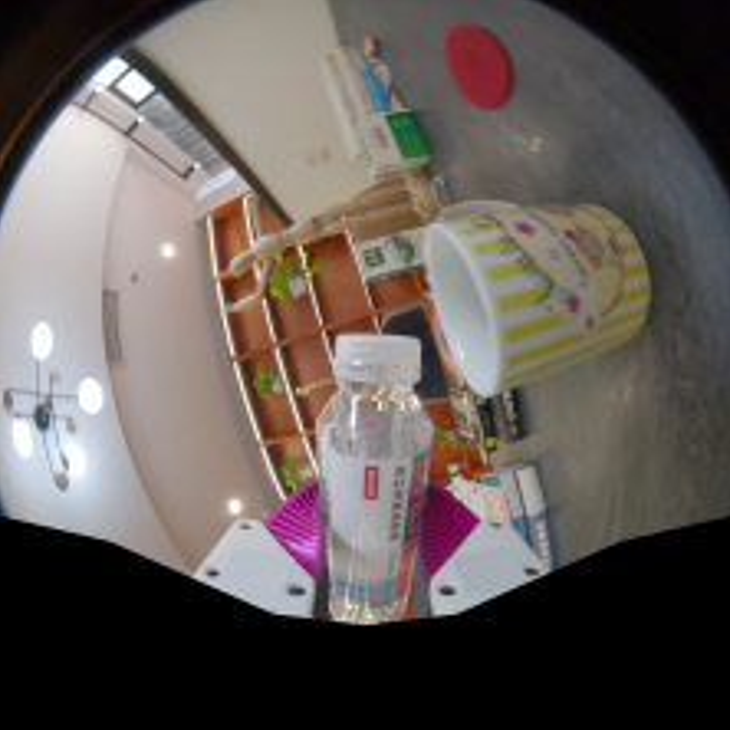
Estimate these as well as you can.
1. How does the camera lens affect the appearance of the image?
The wide-angle lens makes the scene look curved, with dark areas around the edges.
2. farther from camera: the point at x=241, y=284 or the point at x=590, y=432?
point at x=241, y=284
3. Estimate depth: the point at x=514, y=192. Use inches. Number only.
6.5
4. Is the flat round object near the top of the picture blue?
No, the flat round object near the top is red.
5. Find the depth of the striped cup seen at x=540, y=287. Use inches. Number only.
3.0
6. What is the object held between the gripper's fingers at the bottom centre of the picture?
A clear plastic bottle
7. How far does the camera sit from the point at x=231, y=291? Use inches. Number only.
103.9
